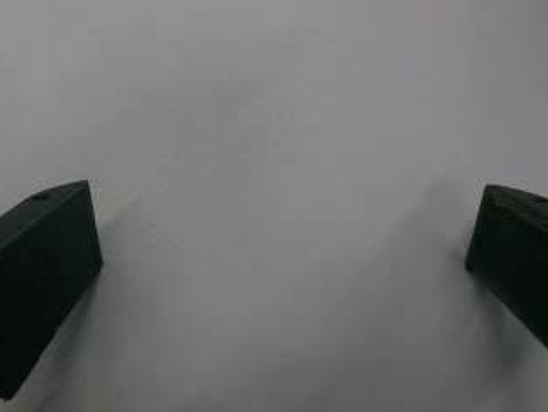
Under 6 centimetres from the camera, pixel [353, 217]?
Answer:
No
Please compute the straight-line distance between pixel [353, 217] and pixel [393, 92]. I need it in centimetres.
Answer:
approx 4.7 centimetres
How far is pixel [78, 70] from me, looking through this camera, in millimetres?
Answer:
Its depth is about 118 millimetres.
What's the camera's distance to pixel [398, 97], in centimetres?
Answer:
The depth is 12.2 centimetres.
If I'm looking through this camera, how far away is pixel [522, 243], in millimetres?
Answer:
It's roughly 71 millimetres from the lens.
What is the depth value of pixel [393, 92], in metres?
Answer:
It's 0.123 metres away.
